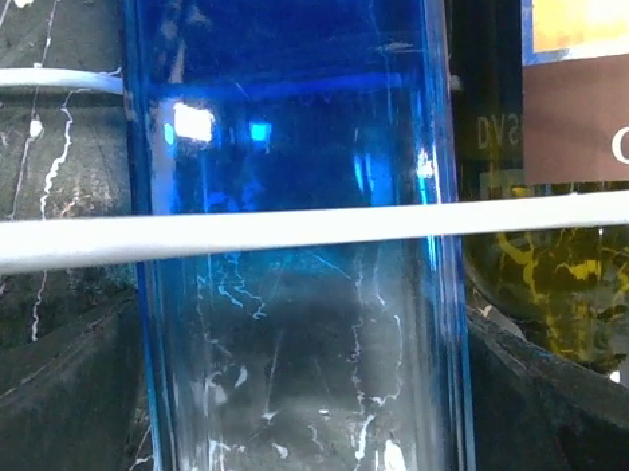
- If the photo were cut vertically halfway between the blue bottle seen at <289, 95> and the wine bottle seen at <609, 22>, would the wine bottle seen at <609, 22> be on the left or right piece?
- Right.
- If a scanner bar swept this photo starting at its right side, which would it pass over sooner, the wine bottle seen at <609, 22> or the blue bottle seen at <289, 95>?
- The wine bottle.
